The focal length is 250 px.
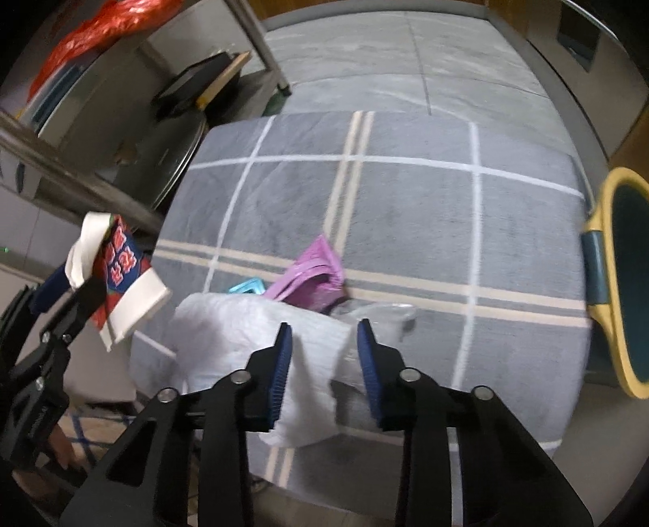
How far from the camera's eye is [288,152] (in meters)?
0.260

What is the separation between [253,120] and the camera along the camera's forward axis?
0.970 ft

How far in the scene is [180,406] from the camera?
60mm

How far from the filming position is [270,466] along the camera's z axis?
17.5 cm

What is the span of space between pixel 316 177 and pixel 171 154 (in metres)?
0.302

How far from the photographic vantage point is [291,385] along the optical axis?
0.133 meters

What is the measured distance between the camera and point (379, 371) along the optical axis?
8.1cm

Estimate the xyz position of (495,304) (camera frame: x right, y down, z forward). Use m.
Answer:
(0.135, 0.029, 0.164)

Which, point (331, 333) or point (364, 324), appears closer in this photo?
point (364, 324)

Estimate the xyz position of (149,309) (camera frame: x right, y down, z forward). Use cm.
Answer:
(-8.9, 2.1, 10.3)

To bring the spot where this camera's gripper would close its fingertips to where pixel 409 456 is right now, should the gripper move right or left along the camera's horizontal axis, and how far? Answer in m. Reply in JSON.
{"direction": "right", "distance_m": 0.020}

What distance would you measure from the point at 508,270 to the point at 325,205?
0.575 feet

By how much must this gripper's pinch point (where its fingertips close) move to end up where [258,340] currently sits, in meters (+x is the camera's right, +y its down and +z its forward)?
(-0.042, 0.008, 0.017)

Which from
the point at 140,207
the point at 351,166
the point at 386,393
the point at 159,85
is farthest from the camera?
the point at 159,85

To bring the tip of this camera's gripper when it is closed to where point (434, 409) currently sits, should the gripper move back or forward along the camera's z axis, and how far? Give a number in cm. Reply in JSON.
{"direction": "back", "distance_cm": 7.0}

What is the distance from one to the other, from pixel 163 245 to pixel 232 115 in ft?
1.375

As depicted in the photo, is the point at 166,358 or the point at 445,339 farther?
the point at 166,358

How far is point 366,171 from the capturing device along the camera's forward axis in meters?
0.226

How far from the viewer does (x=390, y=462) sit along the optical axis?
0.152m

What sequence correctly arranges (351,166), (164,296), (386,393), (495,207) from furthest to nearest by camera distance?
(351,166) → (495,207) → (164,296) → (386,393)

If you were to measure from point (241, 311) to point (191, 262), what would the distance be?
0.147 m

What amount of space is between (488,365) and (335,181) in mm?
214

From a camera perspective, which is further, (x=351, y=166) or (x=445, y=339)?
(x=351, y=166)

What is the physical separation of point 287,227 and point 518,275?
8.44 inches

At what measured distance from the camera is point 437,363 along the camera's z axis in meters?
0.167

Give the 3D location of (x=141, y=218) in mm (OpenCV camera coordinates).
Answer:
(-274, -74, 294)

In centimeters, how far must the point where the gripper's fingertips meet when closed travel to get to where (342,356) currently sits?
1.7
